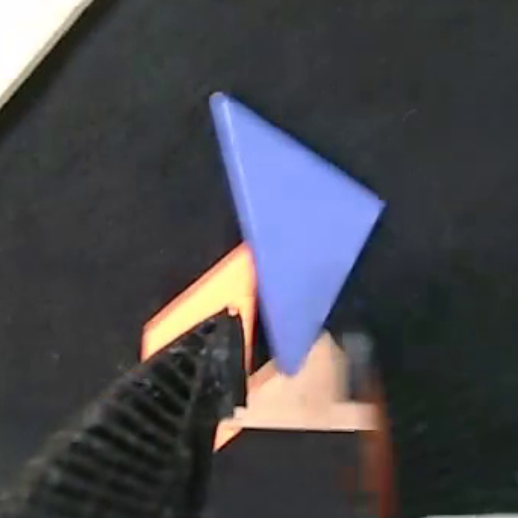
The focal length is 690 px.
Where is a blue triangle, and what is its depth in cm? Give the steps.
Location: (308, 217)
Edges: (244, 236), (380, 201)
Apparent size = √((380 - 244)² + (236 - 201)²) = 140 px
Actual size ≈ 3.3 cm
Depth = focal length · actual size / apparent size = 690 · 3.3 / 140 = 16.3 cm
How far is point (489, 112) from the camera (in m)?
0.167
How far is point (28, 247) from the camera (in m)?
0.159
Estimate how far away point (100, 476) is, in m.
0.090
